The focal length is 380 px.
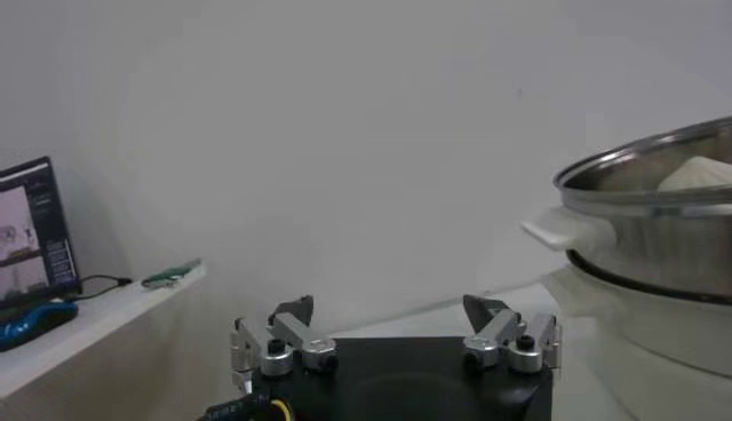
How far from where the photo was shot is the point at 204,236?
0.740 m

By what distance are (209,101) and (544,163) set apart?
0.607 meters

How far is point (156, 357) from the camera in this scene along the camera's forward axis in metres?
0.803

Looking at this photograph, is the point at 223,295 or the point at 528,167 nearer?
the point at 528,167

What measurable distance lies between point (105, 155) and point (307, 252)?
451mm

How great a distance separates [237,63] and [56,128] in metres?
0.410

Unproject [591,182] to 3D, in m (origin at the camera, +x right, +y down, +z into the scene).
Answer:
(0.240, -0.034, 0.403)

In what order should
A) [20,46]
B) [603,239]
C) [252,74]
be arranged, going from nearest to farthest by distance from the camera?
1. [603,239]
2. [252,74]
3. [20,46]

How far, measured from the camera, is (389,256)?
69.2 centimetres

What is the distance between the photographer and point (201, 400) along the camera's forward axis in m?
0.803

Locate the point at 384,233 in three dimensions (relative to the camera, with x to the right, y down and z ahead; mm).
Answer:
(28, 36, 686)

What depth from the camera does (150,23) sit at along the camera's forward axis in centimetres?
68.7

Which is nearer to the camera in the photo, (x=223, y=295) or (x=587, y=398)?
(x=587, y=398)

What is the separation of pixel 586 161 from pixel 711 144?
130 mm

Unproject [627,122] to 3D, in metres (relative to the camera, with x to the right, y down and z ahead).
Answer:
(0.414, -0.146, 0.597)

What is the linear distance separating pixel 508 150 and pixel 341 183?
294 mm

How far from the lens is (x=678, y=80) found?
22.64 inches

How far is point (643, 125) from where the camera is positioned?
1.949 feet

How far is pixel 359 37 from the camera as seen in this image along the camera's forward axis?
637 mm

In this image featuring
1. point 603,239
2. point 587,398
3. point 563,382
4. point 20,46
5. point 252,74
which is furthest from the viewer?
point 20,46

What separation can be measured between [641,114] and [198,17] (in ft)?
2.530

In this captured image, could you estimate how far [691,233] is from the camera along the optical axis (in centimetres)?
22.7
